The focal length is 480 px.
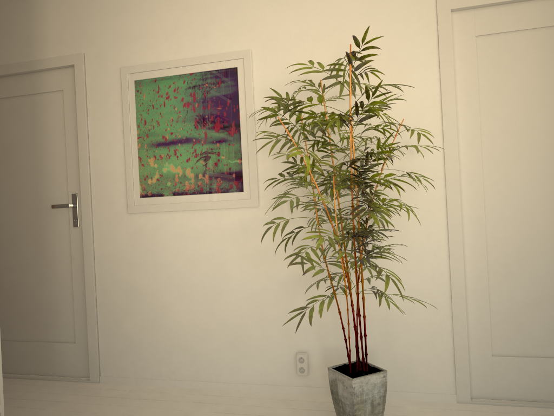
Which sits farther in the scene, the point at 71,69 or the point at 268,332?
the point at 71,69

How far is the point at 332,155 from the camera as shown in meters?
2.16

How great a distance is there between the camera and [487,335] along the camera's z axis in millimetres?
2403

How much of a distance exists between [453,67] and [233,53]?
1172 mm

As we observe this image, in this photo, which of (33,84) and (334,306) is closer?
(334,306)

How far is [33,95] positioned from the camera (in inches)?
122

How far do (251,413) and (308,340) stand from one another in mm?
473

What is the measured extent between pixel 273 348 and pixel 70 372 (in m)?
1.37

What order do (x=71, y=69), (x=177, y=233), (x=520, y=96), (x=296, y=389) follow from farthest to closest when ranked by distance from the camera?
(x=71, y=69) > (x=177, y=233) > (x=296, y=389) > (x=520, y=96)

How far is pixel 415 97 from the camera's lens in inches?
96.5

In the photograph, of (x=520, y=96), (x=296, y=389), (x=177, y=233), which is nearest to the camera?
(x=520, y=96)

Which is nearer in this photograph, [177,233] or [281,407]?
[281,407]

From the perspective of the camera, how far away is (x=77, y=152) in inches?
119

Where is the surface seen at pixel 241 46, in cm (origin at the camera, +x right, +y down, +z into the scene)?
(-20, -88, 269)

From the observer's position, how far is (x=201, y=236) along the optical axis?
2769 mm

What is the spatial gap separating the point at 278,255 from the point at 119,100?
1.35 meters

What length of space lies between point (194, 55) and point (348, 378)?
1.92 metres

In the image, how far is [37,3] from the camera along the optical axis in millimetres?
3043

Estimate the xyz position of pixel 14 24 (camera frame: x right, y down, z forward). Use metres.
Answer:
(-1.69, -1.16, 3.09)

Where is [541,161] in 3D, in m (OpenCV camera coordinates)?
(1.29, -0.21, 2.34)

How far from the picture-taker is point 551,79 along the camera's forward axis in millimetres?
2321

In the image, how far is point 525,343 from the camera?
93.1 inches

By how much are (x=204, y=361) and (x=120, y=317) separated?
0.59 meters
